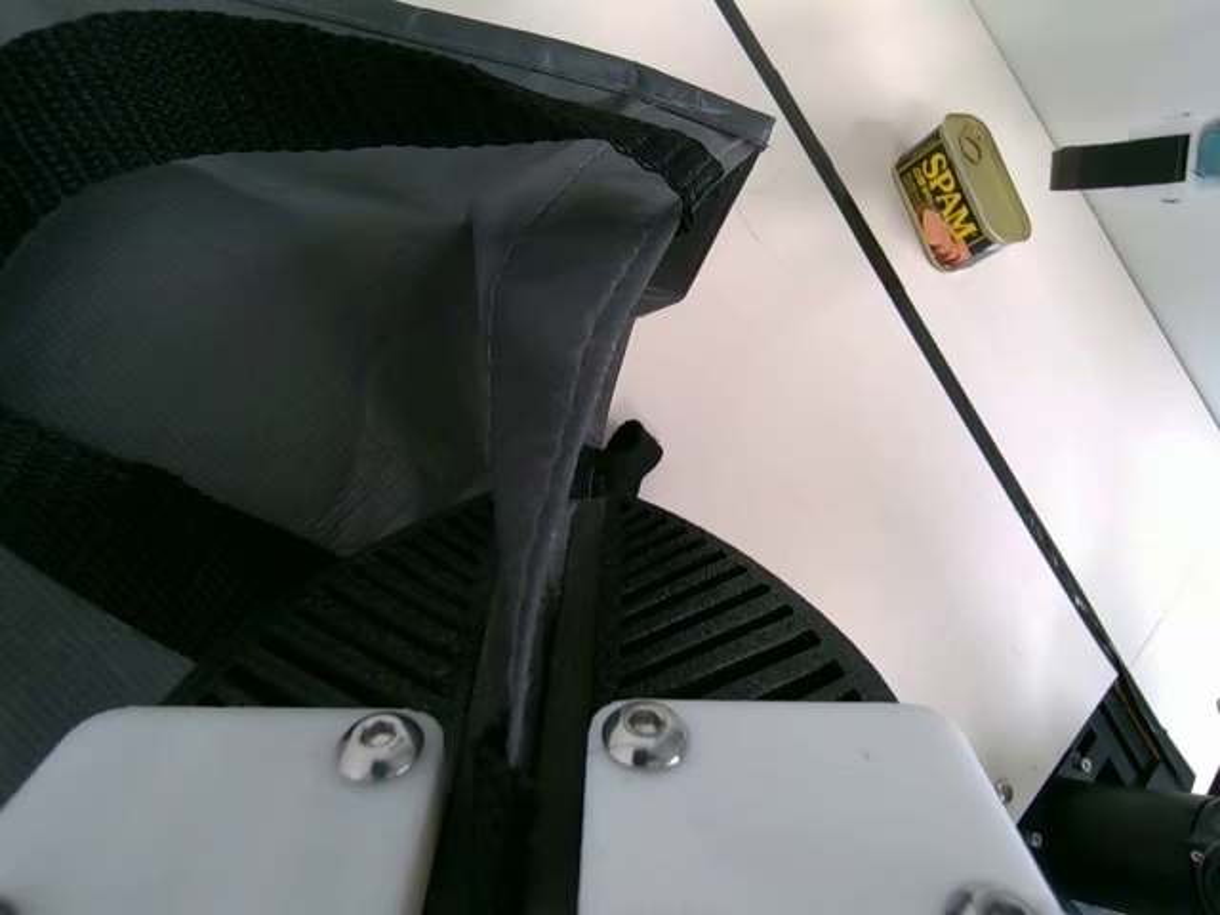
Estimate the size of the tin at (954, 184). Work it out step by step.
Actual span: about 8.4 cm
Edge pixels: (932, 134), (987, 256)
Span in pixels = sqrt((987 - 932)^2 + (256 - 134)^2) = 134 px
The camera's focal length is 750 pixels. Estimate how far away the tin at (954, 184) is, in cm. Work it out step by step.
Distance = focal length * actual span / span in pixels = 750 * 8.4 / 134 = 47.0 cm
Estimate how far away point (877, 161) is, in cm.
49.1
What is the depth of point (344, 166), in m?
0.24
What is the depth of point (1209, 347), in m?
0.62
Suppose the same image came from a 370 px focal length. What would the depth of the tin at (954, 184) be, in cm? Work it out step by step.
Distance = focal length * actual span / span in pixels = 370 * 8.4 / 134 = 23.2 cm
